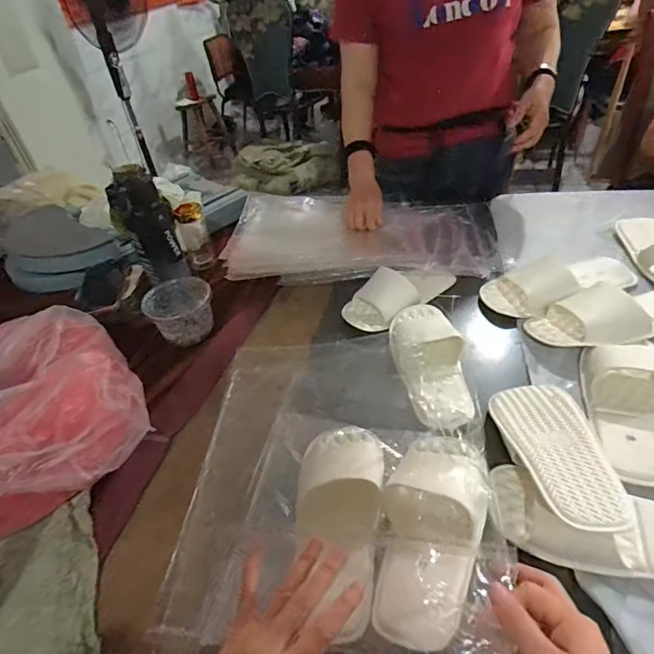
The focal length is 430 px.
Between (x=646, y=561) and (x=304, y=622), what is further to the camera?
(x=646, y=561)

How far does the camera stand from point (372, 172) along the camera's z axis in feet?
2.980

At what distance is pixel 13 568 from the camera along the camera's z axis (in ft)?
1.543

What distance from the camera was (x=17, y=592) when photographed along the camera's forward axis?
1.414 ft

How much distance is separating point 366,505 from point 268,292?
46.7cm

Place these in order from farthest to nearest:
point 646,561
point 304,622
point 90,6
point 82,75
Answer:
point 82,75 > point 90,6 > point 646,561 > point 304,622

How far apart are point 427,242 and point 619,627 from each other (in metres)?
0.656

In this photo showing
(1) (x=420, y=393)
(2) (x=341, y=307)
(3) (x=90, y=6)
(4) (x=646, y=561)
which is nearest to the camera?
(4) (x=646, y=561)

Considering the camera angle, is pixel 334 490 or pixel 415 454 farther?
pixel 415 454

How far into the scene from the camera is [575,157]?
2217mm

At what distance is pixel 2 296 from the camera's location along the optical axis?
79.6 cm

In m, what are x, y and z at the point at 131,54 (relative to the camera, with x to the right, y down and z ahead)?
(-0.993, -1.385, 2.184)

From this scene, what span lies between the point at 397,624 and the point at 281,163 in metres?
2.404

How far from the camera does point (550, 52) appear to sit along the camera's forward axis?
0.883m

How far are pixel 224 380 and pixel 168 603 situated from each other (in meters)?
0.295

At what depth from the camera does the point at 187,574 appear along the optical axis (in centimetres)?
45.4

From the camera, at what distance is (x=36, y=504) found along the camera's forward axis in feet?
1.659

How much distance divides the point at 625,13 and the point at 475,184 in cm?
173.3

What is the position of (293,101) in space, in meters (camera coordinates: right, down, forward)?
(-0.201, -1.355, 2.583)

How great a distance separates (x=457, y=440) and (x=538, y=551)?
0.135 meters

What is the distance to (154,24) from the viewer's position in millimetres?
2265

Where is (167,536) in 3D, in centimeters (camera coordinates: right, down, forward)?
(-18.0, 23.7, 48.5)
